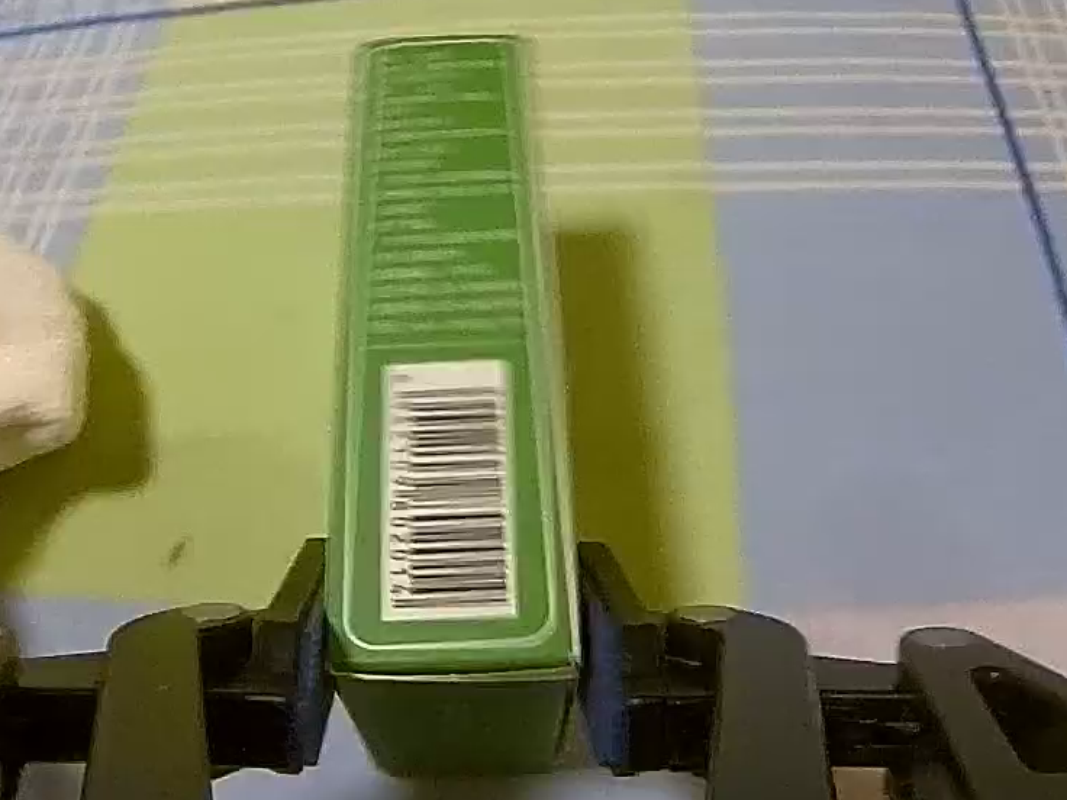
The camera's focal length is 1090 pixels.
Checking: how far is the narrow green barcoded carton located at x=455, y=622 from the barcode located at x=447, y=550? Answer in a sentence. The real-world distance between the narrow green barcoded carton located at x=455, y=622 and the barcode located at x=447, y=550 is approximately 0.9 centimetres.
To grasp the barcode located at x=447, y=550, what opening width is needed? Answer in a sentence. The real-world width of the barcode located at x=447, y=550 is close to 1.4 centimetres.
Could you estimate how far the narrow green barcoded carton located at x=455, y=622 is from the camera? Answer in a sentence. Measured from the camera, the narrow green barcoded carton located at x=455, y=622 is 11.2 centimetres away.
